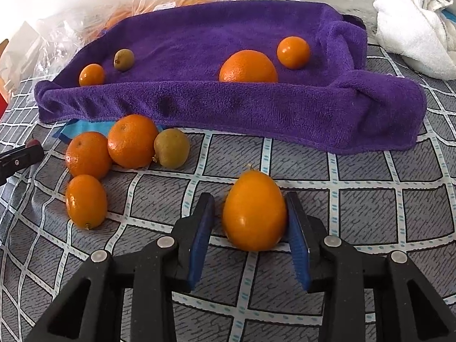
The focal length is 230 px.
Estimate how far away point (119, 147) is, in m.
0.134
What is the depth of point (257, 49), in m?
0.229
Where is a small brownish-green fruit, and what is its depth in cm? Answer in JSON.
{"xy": [171, 144], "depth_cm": 13.7}
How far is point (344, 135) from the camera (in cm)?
13.3
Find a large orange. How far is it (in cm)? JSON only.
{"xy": [255, 210], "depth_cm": 9.8}
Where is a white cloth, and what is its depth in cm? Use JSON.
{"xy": [414, 29], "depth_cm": 17.0}
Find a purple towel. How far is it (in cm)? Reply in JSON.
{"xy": [332, 106], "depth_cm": 12.8}
